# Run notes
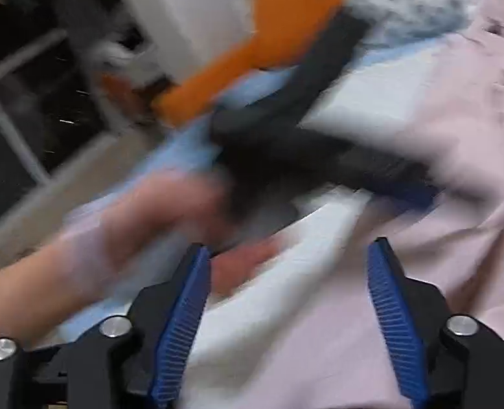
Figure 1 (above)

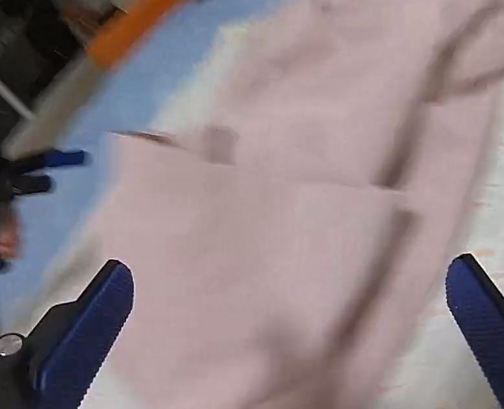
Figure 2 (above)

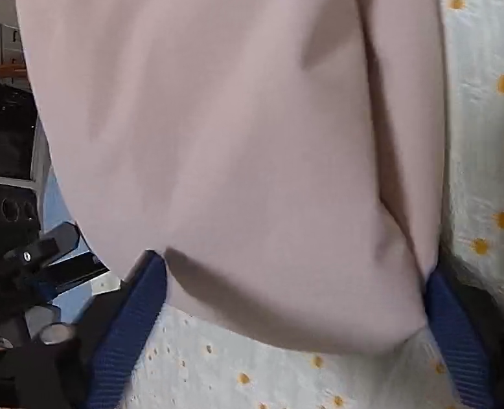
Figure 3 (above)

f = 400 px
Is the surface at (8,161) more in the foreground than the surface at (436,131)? no
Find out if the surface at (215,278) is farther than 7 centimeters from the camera yes
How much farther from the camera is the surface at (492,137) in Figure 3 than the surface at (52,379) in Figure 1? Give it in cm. 2.3
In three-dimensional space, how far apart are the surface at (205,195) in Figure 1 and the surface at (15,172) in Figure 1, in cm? 282.6
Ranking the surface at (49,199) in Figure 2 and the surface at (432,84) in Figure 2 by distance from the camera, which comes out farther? surface at (49,199) in Figure 2
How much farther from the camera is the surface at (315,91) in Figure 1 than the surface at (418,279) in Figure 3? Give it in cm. 13.3
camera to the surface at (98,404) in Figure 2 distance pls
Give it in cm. 37.6
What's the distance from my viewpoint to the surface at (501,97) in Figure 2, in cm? 26.1
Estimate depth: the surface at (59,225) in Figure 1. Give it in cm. 260.1
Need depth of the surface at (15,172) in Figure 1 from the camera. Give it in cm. 250.0
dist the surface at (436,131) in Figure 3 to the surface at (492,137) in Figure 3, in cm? 1.7
